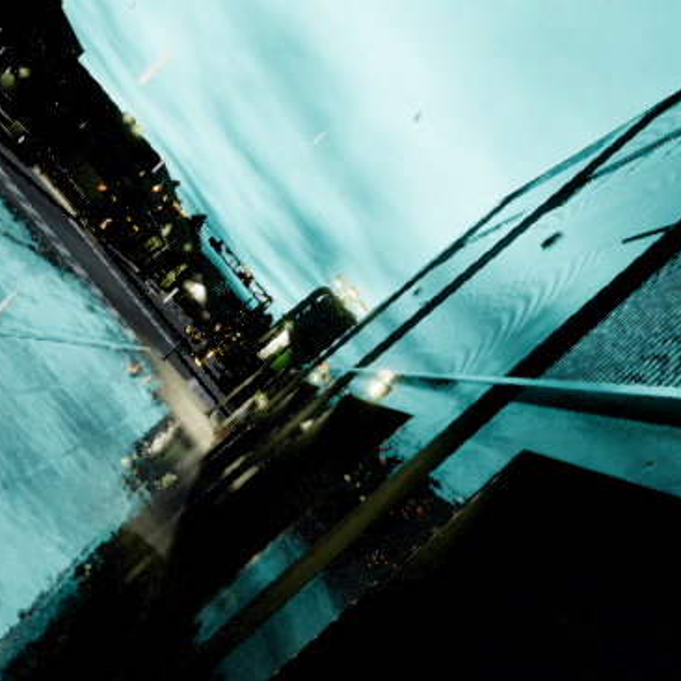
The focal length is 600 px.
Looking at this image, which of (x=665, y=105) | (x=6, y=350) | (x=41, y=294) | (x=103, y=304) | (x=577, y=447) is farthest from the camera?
(x=103, y=304)

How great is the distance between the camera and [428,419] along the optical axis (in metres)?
6.87

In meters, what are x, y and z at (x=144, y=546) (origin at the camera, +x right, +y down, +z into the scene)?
(-3.24, 3.30, 9.59)

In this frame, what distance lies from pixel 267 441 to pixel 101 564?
6.34 metres

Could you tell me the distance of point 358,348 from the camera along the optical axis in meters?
18.3

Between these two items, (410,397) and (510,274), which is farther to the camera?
(510,274)

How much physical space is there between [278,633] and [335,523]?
3.66ft

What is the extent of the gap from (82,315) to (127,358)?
7.46 feet

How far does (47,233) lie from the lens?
27571 mm

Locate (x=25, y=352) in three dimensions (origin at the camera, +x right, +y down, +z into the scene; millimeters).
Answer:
(-6107, 247, 10698)

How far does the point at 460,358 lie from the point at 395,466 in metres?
3.18

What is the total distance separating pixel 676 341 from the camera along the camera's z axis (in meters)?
5.08

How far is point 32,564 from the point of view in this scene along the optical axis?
242 inches

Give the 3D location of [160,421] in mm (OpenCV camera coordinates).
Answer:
(-5722, 2507, 18290)

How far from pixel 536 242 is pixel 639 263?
244 inches

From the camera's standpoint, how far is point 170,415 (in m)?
20.6

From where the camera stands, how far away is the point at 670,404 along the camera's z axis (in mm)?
3969

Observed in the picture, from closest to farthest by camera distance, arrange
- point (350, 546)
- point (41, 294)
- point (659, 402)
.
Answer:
point (659, 402) → point (350, 546) → point (41, 294)

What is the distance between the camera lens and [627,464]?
163 inches

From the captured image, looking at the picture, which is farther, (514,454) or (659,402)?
(514,454)

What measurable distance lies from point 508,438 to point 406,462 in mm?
1045

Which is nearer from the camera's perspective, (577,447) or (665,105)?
(577,447)

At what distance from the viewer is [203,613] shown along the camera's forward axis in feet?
21.4
